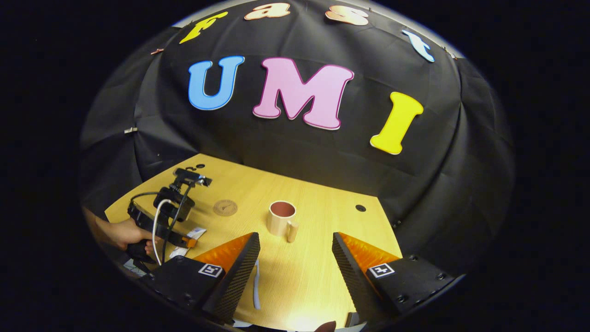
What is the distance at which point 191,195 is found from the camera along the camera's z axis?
471mm

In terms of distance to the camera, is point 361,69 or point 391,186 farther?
point 391,186

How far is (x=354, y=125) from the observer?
52.7 centimetres

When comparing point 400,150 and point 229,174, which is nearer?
point 400,150

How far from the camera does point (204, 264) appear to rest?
62 mm

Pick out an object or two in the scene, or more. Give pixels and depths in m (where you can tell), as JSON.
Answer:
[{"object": "coaster", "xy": [224, 208], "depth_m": 0.460}, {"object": "toothbrush", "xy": [256, 286]}, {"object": "toothpaste tube", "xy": [194, 234], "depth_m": 0.305}, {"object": "cup", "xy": [280, 220], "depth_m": 0.363}]

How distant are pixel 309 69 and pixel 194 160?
819mm

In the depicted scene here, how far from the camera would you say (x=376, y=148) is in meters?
0.56

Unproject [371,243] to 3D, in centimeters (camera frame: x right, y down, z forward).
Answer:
(25.8, 28.4, 39.4)

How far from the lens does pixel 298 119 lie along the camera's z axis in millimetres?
549

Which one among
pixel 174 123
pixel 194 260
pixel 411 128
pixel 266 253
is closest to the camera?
pixel 194 260

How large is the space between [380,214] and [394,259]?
599 mm

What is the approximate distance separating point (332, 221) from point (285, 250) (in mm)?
219

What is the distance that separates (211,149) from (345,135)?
69.0 cm

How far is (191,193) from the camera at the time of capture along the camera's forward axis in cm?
47.9

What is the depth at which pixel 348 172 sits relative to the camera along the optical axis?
0.66 metres

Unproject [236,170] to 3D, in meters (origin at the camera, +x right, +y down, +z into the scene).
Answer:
(-0.309, 0.003, 0.730)

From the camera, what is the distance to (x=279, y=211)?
42.7 centimetres
